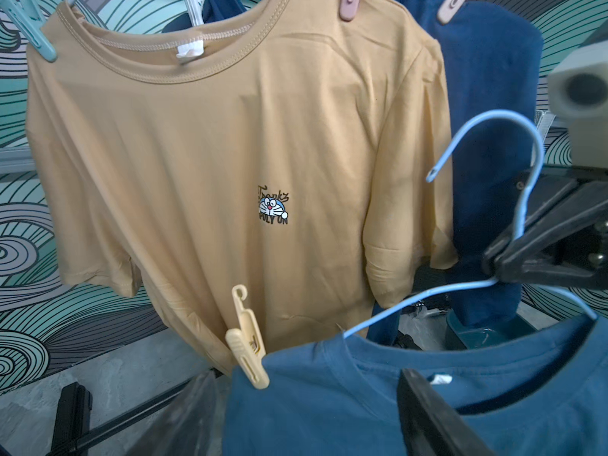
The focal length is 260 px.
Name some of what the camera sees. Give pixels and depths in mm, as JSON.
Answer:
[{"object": "peach peg", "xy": [248, 343], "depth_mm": 196}]

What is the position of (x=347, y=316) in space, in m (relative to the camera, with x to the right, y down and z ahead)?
(0.055, 0.106, 0.322)

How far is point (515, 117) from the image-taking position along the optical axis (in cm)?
18.8

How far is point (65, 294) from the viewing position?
49.7 cm

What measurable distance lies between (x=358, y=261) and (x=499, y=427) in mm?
166

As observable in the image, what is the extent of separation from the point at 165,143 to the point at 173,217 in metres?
0.08

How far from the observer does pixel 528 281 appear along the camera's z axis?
164mm

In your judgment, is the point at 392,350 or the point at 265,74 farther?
the point at 265,74

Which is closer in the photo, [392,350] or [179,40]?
[392,350]

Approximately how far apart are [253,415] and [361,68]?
11.33 inches

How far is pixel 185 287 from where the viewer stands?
35.9cm

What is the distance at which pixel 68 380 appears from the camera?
0.48 meters

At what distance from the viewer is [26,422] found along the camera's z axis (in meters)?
0.42

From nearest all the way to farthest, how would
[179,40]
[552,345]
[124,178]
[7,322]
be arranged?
[552,345], [179,40], [124,178], [7,322]

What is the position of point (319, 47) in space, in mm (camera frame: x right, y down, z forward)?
(13, -140, 215)

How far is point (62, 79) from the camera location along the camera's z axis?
0.829 feet

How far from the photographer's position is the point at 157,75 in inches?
9.60

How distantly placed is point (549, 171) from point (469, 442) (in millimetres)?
215
